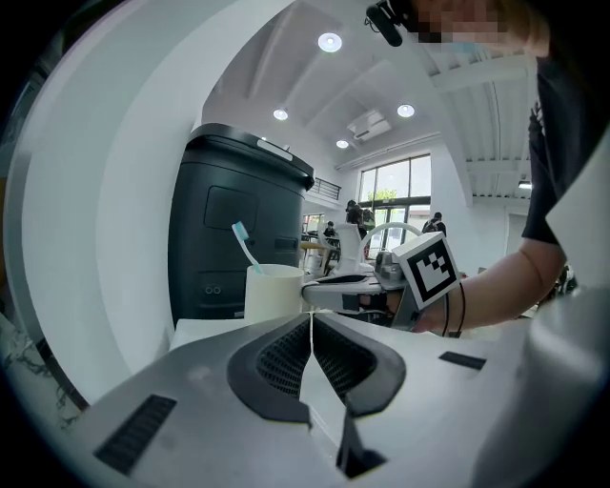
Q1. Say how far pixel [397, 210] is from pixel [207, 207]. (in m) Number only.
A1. 6.0

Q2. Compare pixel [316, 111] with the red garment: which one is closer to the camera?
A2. Not in the image.

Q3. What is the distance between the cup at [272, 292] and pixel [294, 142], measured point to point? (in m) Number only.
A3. 6.4

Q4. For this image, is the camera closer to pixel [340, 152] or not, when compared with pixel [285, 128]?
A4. No.

